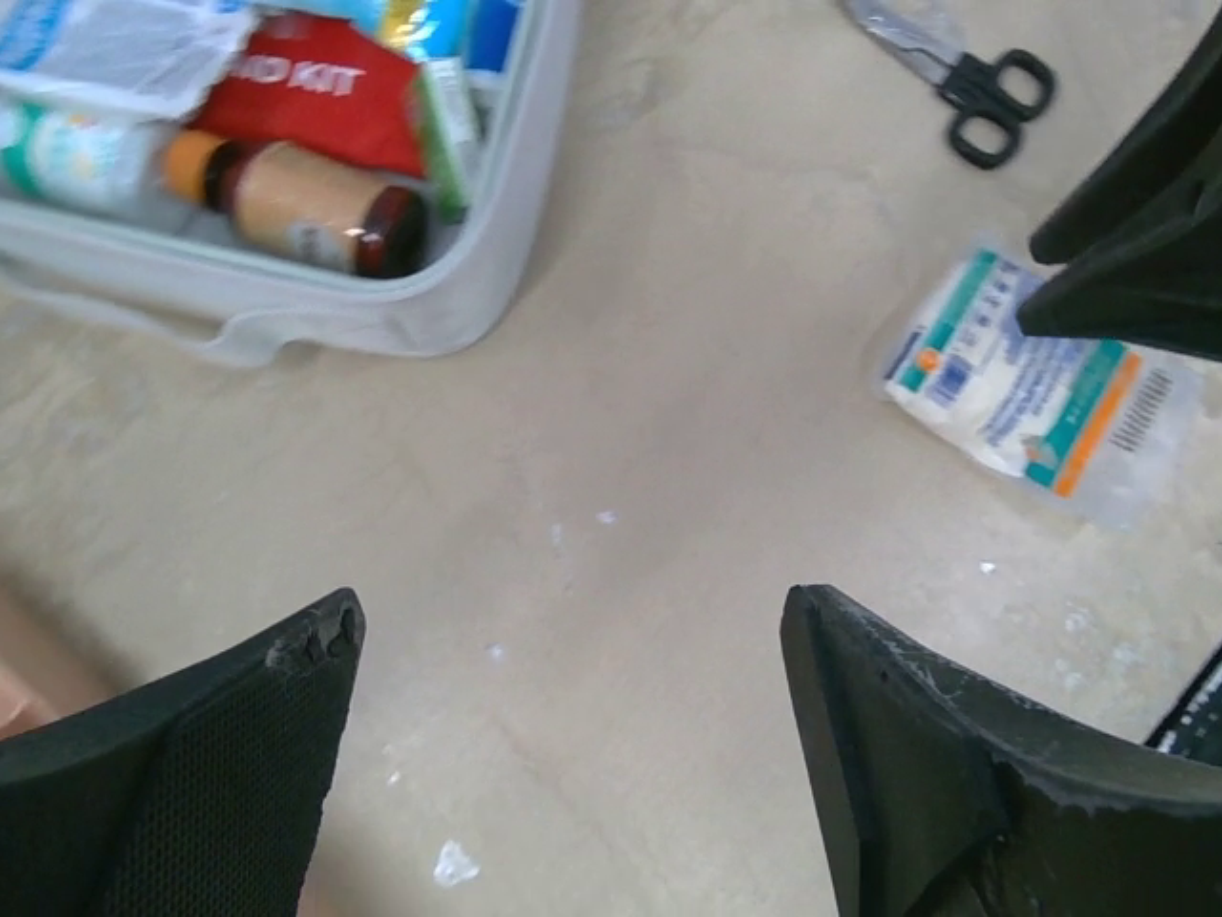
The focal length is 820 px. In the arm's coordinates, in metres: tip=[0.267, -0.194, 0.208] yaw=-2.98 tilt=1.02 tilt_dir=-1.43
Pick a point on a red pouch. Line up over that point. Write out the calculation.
Red pouch: pixel (312, 90)
Going straight down, the gripper lands at: (595, 615)
Gap right in the image ≈ -0.122 m
Gap up in the image ≈ 0.216 m
Image right, in the arm's axes = (cos(yaw), sin(yaw)) = (cos(-2.98), sin(-2.98)) = (-0.987, -0.161)
Image up, in the arm's axes = (-sin(yaw), cos(yaw)) = (0.161, -0.987)
Move = gap right · image right + gap up · image up = -0.122 · (-0.987, -0.161) + 0.216 · (0.161, -0.987) = (0.155, -0.194) m
New position = tip + move = (0.267, -0.194) + (0.155, -0.194) = (0.422, -0.388) m
Length of the move = √(0.155² + (-0.194)²) = 0.248 m
Already lined up (within 0.02 m)? 0.248 ≥ 0.02, so no
